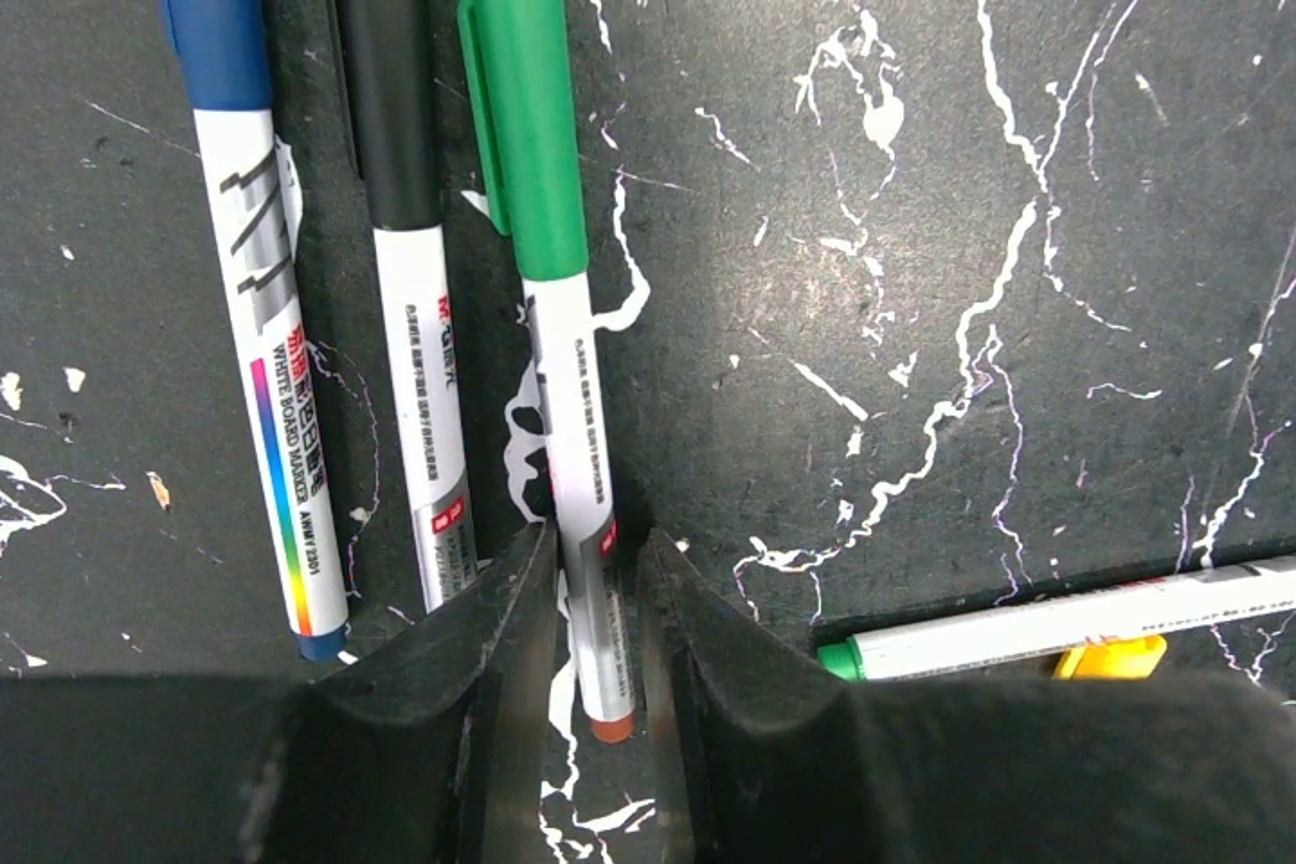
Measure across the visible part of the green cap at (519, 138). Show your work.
Physical span ≈ 1.4 cm
Edge pixels: (477, 144), (575, 131)
Apparent span = √((575 - 477)² + (144 - 131)²) = 99 px
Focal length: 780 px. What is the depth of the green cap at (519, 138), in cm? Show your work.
Depth = focal length × physical span / apparent span = 780 × 1.4 / 99 = 11.0 cm
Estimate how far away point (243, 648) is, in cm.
16.2
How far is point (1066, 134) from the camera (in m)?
0.116
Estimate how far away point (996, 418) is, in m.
0.138
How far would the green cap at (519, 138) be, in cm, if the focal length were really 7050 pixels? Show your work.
Depth = focal length × physical span / apparent span = 7050 × 1.4 / 99 = 99.7 cm
